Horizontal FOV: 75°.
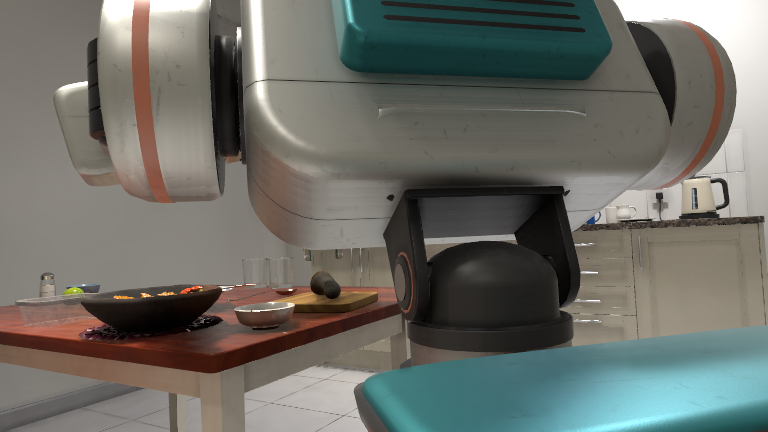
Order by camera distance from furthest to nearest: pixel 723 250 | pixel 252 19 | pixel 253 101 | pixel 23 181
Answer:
pixel 23 181 → pixel 723 250 → pixel 252 19 → pixel 253 101

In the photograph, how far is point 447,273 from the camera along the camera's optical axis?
0.41m

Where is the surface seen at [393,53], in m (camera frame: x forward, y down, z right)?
(0.409, -0.132, 0.008)

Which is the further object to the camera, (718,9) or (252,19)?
(718,9)

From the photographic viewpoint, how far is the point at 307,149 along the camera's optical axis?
0.38 metres

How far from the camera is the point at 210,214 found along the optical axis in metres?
3.78

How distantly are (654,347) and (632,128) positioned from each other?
0.833 feet

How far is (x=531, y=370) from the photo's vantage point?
0.790 feet

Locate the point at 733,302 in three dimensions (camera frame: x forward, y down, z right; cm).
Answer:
(233.5, 40.0, 161.8)

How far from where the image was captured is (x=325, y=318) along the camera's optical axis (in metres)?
0.92

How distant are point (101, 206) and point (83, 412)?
1182 millimetres

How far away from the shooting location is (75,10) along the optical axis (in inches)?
118.51

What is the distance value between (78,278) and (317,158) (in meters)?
3.10

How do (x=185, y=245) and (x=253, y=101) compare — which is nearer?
(x=253, y=101)

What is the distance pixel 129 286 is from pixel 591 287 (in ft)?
9.04

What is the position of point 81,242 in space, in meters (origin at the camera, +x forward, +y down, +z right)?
(2.957, 0.155, -1.773)

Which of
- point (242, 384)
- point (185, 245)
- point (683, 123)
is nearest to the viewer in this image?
point (683, 123)

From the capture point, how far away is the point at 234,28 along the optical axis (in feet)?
13.47

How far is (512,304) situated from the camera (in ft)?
1.27

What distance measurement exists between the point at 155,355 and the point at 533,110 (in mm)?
606

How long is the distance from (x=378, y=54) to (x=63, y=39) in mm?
3270

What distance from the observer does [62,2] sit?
2.95m

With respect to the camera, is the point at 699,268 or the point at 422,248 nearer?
the point at 422,248
